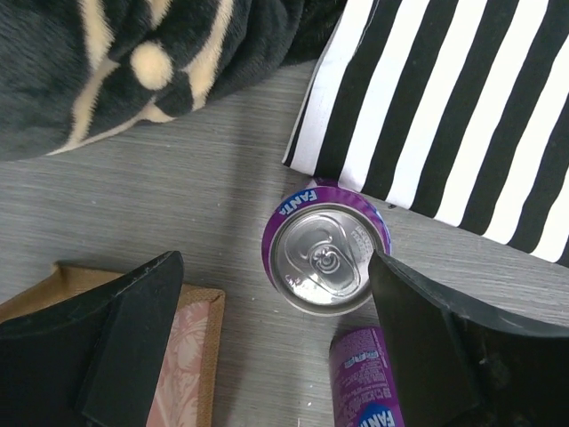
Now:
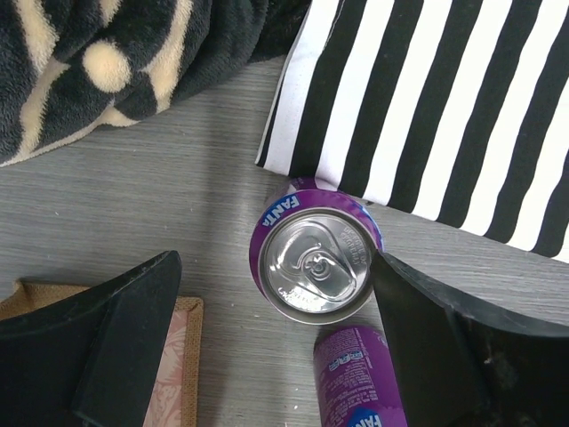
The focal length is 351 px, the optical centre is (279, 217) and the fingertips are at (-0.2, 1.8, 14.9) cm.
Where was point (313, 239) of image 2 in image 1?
[324, 233]
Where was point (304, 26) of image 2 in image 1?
[336, 32]
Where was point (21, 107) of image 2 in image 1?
[75, 100]
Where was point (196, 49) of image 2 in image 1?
[233, 51]
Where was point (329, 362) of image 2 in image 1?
[345, 360]
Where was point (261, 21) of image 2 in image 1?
[295, 27]
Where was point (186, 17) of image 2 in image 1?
[225, 21]
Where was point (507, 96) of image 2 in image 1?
[536, 105]
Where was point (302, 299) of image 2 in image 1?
[309, 290]
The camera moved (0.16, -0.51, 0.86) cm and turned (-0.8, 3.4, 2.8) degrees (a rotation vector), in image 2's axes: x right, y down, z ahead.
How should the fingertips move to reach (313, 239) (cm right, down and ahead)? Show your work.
In image 1: (324, 233)
Lens distortion: small
With the camera's turn undone = (324, 233) rotated by (0.8, -3.4, -2.8) degrees = (304, 226)
Parallax in y = 226 − 239 = -13 px
Pixels from centre = 226 − 217 = 9 px
Depth = (focal length × move down − pixels from centre × move ahead) / parallax = (351 × (-0.51) − 9 × 0.86) / (-13) = (-179.01 − 7.74) / (-13) = -186.75 / (-13) = 14.4 cm
Right of the camera = (x − centre x) × depth / focal length = (313 − 279) × 14.4 / 351 = 1.4 cm
Down from the camera = (y − centre y) × depth / focal length = (239 − 217) × 14.4 / 351 = 0.9 cm
Offset = (right, down, depth) − fingertips = (1.4, 0.9, 14.4) − (-0.2, 1.8, 14.9) = (1.6, -0.9, -0.5) cm
Between the fingers? yes
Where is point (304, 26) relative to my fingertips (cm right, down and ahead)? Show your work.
In image 1: (336, 32)
Lens distortion: small
With the camera's turn undone = (336, 32) rotated by (0.8, -3.4, -2.8) degrees = (306, 25)
Parallax in x = 306 − 304 = 2 px, too small to triangulate
Depth by eye ≈ 22.3 cm
Right of the camera ≈ 1.6 cm
Down from the camera ≈ -12.3 cm
Offset = (right, down, depth) − fingertips = (1.6, -12.3, 22.3) − (-0.2, 1.8, 14.9) = (1.8, -14.1, 7.4) cm
Between the fingers? no
